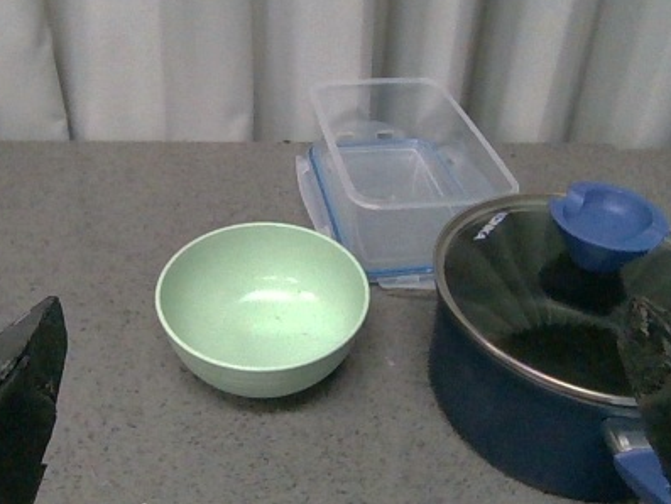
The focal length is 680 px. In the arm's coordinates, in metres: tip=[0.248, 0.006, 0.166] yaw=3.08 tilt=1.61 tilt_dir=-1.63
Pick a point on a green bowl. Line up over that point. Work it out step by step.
Green bowl: pixel (261, 308)
Spot straight below the gripper: below the picture
Error right in the picture ~ -0.023 m
Error up in the picture ~ 0.301 m
Picture right, in the arm's axes = (cos(yaw), sin(yaw)) = (cos(3.08), sin(3.08)) = (-0.998, 0.062)
Picture up, in the arm's axes = (-sin(yaw), cos(yaw)) = (-0.062, -0.998)
Move = error right * picture right + error up * picture up = -0.023 * (-0.998, 0.062) + 0.301 * (-0.062, -0.998) = (0.004, -0.302) m
Goal = tip + move = (0.248, 0.006) + (0.004, -0.302) = (0.252, -0.296) m
Length of the move = sqrt(0.004**2 + (-0.302)**2) = 0.302 m
Lined up before moving (within 0.02 m)? 0.302 >= 0.02, so no
